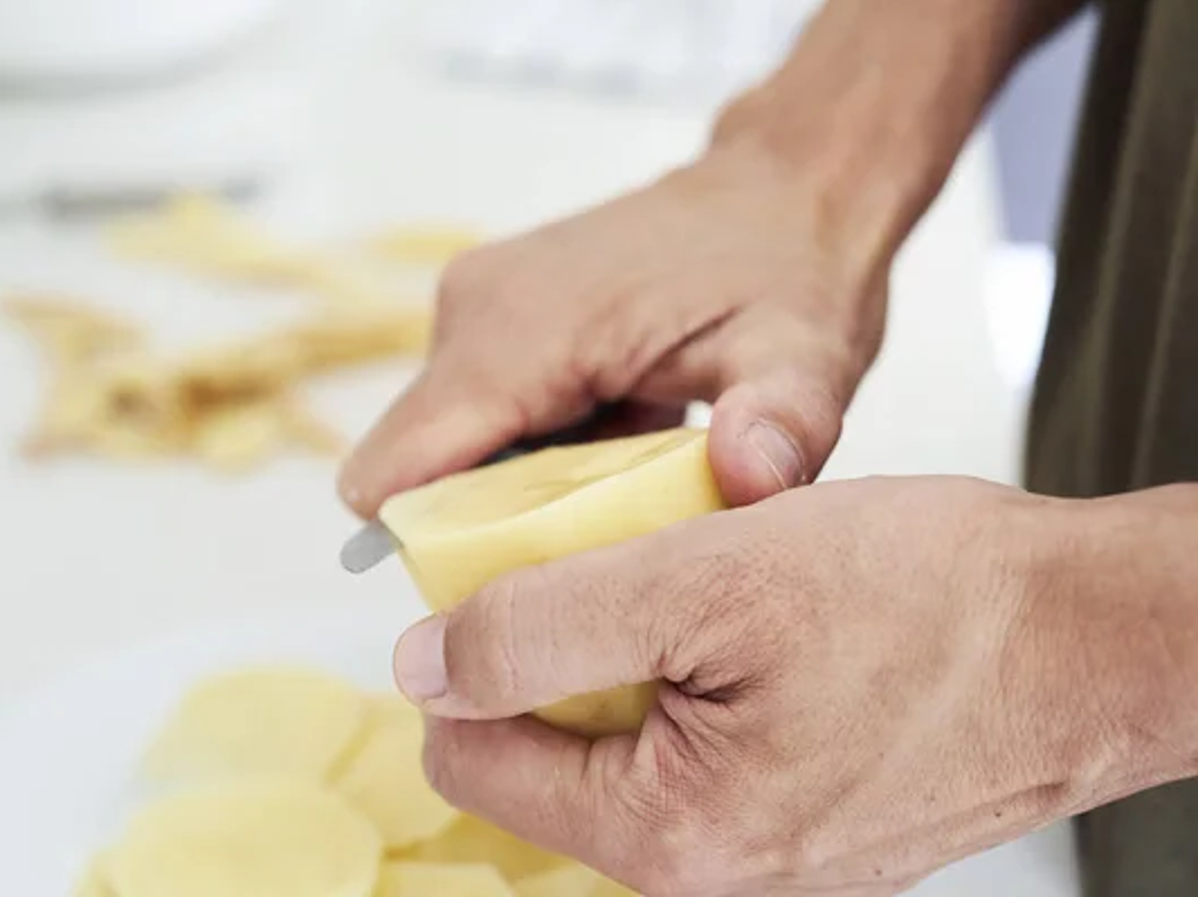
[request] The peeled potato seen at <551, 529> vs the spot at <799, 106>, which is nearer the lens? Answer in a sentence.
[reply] It looks like the peeled potato seen at <551, 529> is nearer.
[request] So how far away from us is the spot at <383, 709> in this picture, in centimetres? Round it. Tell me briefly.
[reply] About 59 cm from the camera.
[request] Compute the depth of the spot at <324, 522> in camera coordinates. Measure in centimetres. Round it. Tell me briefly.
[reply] Maybe 70 cm.
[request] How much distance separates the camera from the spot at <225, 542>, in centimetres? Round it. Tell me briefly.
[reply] Around 69 cm.
